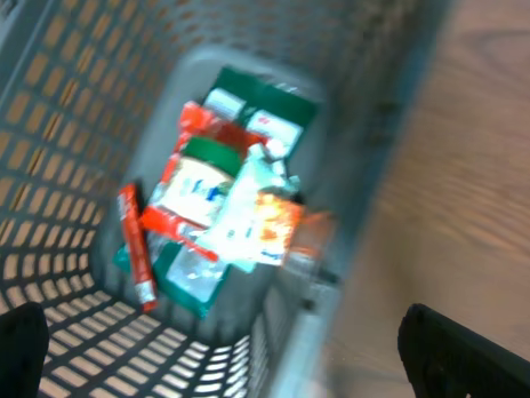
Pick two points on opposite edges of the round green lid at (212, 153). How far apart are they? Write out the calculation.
Real span ≈ 6.6 cm
Edges: (187, 142), (240, 165)
Apparent span = √((240 − 187)² + (165 − 142)²) = 58 px
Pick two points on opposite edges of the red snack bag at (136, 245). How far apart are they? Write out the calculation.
Real span ≈ 16.2 cm
Edges: (124, 186), (150, 310)
Apparent span = √((150 − 124)² + (310 − 186)²) = 127 px
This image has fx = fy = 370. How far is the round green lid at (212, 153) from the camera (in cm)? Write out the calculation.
Distance = focal length × real span ÷ apparent span = 370 × 6.6 ÷ 58 = 42.1 cm
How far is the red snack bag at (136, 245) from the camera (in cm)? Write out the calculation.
Distance = focal length × real span ÷ apparent span = 370 × 16.2 ÷ 127 = 47.2 cm
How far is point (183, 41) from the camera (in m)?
0.49
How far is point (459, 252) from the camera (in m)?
0.45
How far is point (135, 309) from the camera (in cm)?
46.3
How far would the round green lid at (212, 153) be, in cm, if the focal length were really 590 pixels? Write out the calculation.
Distance = focal length × real span ÷ apparent span = 590 × 6.6 ÷ 58 = 67.1 cm
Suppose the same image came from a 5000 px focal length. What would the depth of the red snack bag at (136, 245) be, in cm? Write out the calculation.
Distance = focal length × real span ÷ apparent span = 5000 × 16.2 ÷ 127 = 637.8 cm
